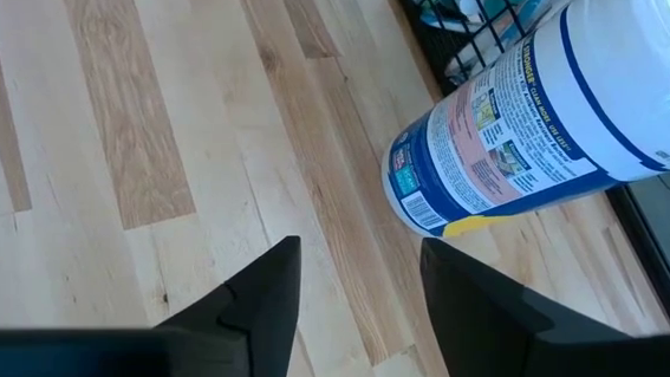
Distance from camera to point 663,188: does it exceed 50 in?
yes
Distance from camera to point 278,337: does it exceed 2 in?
yes
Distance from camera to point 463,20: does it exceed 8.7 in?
yes
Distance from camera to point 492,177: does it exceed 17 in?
no
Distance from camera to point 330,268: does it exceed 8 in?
yes
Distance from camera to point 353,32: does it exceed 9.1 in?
yes
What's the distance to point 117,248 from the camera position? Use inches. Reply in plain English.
I'd estimate 9.2 in.
